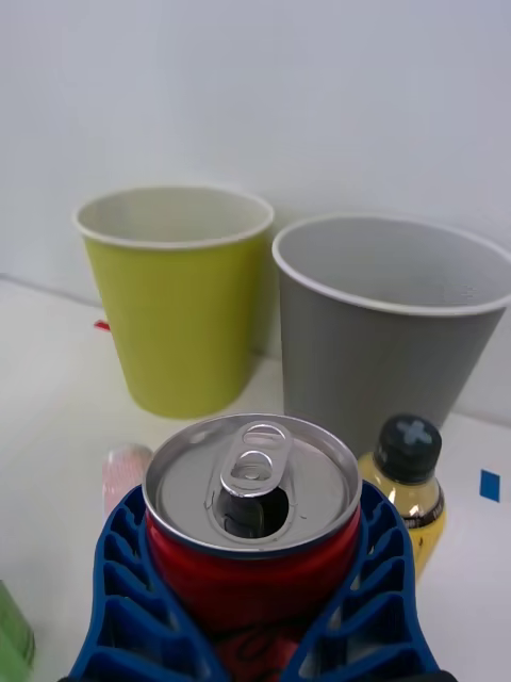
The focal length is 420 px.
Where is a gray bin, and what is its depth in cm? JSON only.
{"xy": [383, 341], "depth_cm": 30.3}
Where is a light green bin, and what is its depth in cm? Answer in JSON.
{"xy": [176, 305], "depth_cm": 41.1}
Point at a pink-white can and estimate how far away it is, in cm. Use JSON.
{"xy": [126, 474], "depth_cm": 38.1}
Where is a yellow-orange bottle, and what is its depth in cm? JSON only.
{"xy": [411, 492], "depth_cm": 21.8}
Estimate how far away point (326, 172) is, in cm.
44.4
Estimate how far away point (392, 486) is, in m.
0.219
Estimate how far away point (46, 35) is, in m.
0.492
